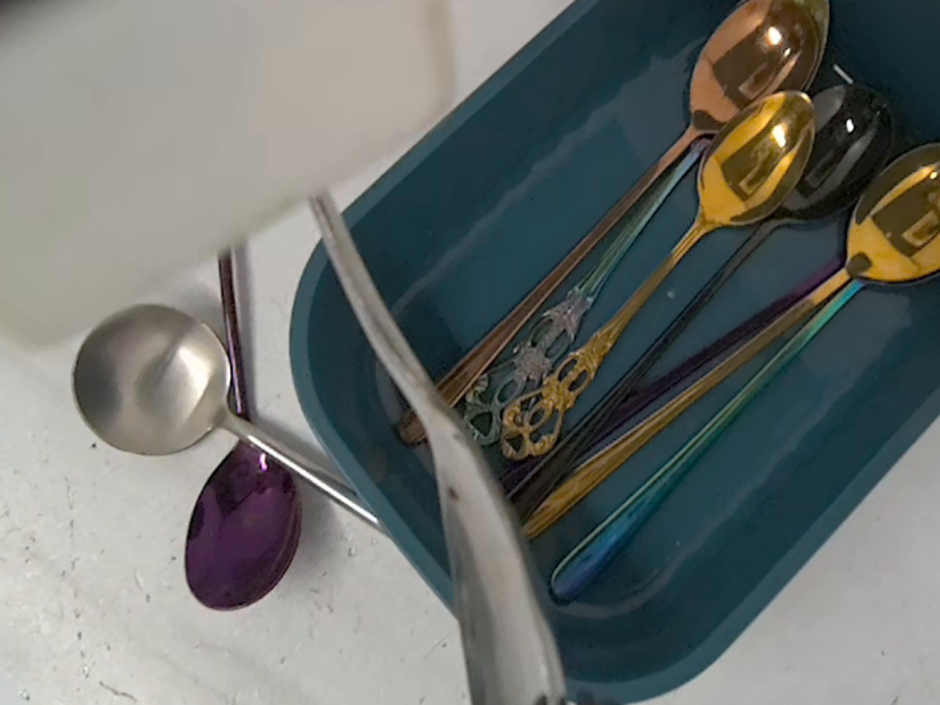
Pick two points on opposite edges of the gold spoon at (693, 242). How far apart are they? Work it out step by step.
True size ~ 15.9 cm
Edges: (525, 456), (807, 98)
Size in the image = sqrt((807 - 525)**2 + (456 - 98)**2) = 456 px
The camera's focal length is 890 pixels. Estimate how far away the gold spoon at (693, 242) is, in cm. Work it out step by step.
Distance from the camera = focal length * true size / size in the image = 890 * 15.9 / 456 = 31.0 cm
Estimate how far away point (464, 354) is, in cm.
32.9
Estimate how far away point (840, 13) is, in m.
0.337
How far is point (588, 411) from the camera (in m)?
0.325
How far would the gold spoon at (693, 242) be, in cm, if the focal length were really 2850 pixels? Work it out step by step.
Distance from the camera = focal length * true size / size in the image = 2850 * 15.9 / 456 = 99.4 cm
